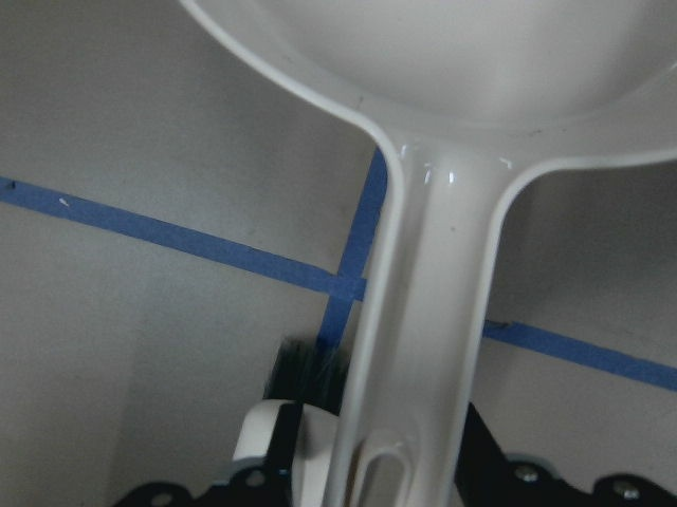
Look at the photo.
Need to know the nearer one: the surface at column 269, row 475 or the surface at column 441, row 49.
the surface at column 269, row 475
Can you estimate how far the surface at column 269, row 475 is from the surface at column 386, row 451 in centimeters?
3.2 cm
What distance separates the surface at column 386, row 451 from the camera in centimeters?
12.8 cm
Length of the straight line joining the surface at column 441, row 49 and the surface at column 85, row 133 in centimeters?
14.0 cm
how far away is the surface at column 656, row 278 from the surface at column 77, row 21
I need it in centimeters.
24.7 cm
